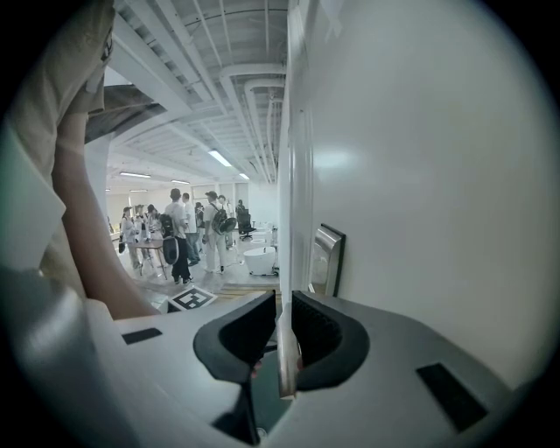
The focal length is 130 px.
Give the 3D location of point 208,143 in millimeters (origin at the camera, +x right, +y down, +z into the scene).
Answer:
(-1580, -1786, 2352)

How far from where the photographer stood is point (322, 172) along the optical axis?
0.189 m

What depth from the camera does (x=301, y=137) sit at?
0.854ft

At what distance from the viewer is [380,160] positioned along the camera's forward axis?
75 millimetres

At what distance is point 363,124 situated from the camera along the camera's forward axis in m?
0.084

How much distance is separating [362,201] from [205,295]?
0.269 m

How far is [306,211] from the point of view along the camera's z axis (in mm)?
269

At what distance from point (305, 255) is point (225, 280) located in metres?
2.666

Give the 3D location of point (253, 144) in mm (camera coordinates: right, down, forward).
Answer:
(-518, -1473, 2116)

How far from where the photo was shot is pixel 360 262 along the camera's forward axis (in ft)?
0.340

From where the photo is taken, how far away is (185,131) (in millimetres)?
1651

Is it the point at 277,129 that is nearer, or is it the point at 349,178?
the point at 349,178

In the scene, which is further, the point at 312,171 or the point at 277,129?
the point at 277,129

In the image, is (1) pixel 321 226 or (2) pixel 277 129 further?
(2) pixel 277 129

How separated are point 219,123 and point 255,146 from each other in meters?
0.779

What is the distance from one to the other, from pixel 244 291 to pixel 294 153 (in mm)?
2215

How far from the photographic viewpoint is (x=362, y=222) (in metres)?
0.102

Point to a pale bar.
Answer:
(286, 359)
